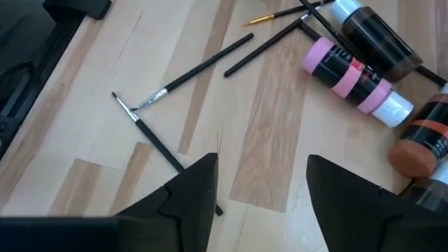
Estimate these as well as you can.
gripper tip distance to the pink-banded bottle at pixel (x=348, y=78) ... 155 millimeters
